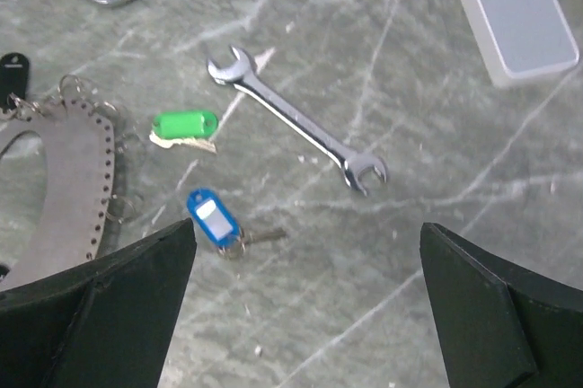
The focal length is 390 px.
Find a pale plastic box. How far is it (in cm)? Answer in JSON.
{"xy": [518, 22], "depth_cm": 32.6}
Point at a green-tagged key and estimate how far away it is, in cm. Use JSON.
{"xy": [177, 125], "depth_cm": 30.3}
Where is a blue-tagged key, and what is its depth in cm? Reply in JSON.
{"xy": [208, 211], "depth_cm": 29.0}
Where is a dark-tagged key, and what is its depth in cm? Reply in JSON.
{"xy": [13, 69], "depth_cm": 30.5}
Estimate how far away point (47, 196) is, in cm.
28.6
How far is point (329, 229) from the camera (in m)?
0.299
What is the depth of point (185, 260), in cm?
14.0
